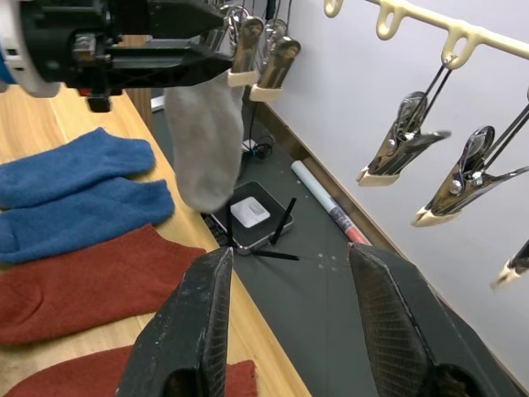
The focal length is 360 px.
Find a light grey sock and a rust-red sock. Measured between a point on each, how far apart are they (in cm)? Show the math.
Light grey sock: at (203, 112), depth ≈ 30.3 cm
Rust-red sock: at (72, 292), depth ≈ 30.9 cm
Difference in the image plane ≈ 19.3 cm
Depth difference = 30.9 - 30.3 = 0.6 cm
Distance = sqrt(difference in the image plane^2 + depth difference^2) = sqrt(19.3^2 + 0.6^2) = 19.3 cm
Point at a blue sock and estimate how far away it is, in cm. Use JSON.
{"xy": [32, 181], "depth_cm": 37.8}
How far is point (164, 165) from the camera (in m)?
0.442
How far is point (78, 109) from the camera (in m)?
0.490
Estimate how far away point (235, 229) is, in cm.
109.5
